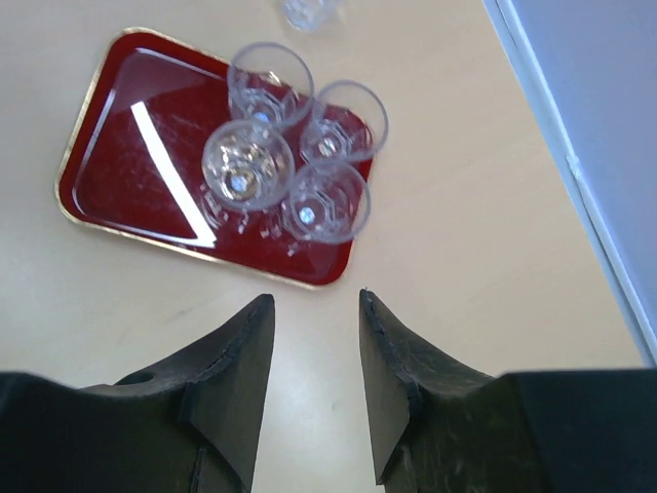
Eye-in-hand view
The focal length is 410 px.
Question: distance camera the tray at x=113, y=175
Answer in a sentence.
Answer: From where the picture was taken, the tray at x=113, y=175 is about 12.4 inches away.

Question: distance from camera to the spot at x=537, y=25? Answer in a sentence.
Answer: The depth of the spot at x=537, y=25 is 18.3 inches.

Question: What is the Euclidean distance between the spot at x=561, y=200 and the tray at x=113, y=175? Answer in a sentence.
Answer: A straight line from the spot at x=561, y=200 to the tray at x=113, y=175 would be 18.8 inches long.

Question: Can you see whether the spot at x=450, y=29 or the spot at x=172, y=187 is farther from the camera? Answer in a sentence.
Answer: Out of the spot at x=450, y=29 and the spot at x=172, y=187, the one further from the camera is the spot at x=450, y=29.

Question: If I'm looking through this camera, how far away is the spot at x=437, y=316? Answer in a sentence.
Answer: From the viewpoint of this photo, the spot at x=437, y=316 is 16.1 inches away.

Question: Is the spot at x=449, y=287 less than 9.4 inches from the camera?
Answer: Nope.

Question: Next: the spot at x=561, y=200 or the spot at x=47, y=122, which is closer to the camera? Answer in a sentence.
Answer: Checking the spot at x=561, y=200 against the spot at x=47, y=122, the one with less depth is the spot at x=47, y=122.

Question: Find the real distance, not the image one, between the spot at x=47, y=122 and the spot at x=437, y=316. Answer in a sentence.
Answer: The estimated distance from the spot at x=437, y=316 to the spot at x=47, y=122 is 14.9 inches.

